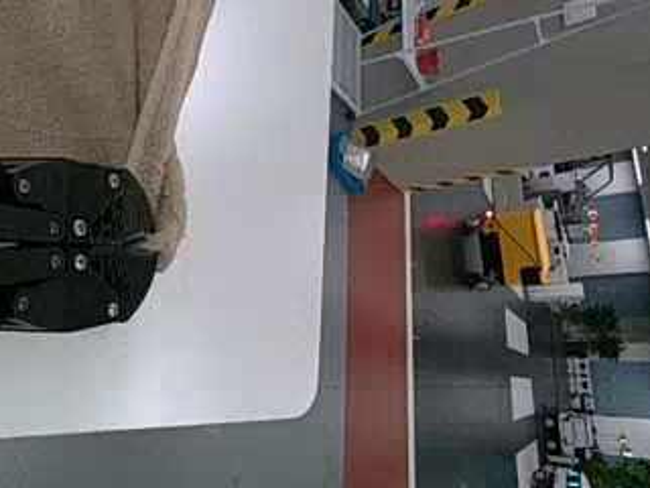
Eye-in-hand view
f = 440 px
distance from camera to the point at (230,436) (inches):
57.2
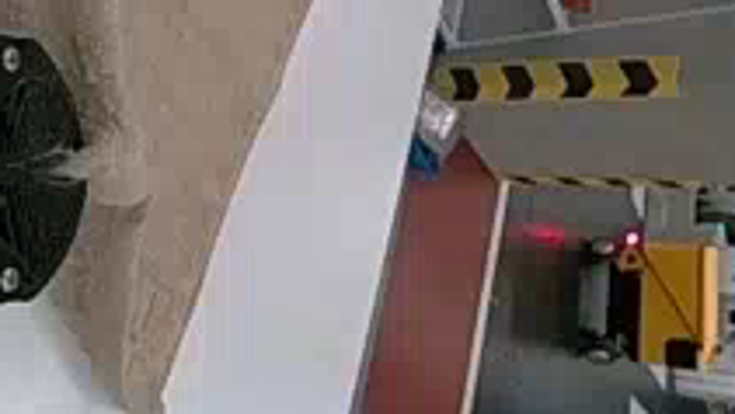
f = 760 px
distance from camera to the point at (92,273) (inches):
14.1
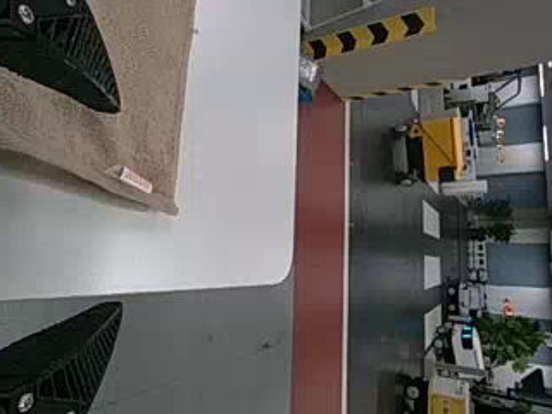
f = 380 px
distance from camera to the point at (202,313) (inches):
59.8
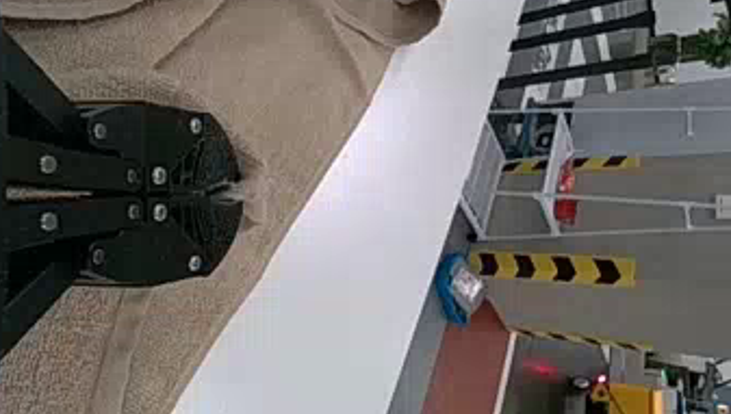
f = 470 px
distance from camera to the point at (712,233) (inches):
72.8
